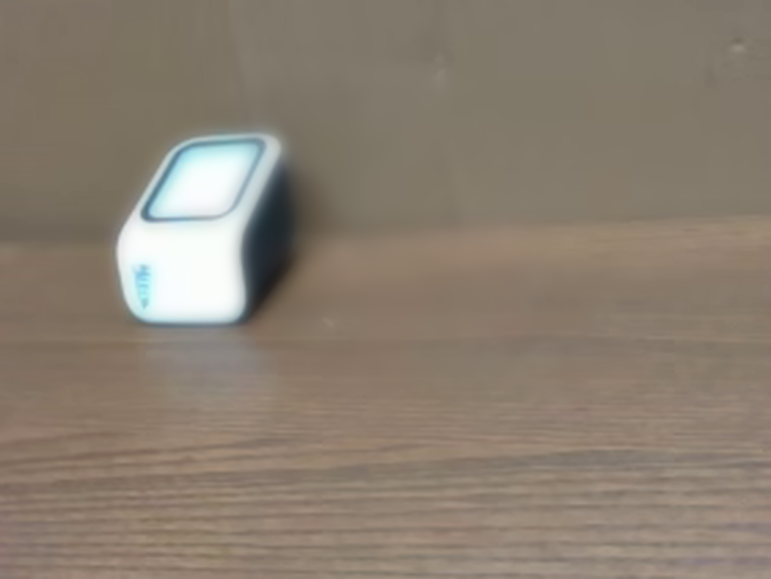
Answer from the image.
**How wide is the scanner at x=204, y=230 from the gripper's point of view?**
11.5 centimetres.

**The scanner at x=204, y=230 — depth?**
55.8 centimetres.

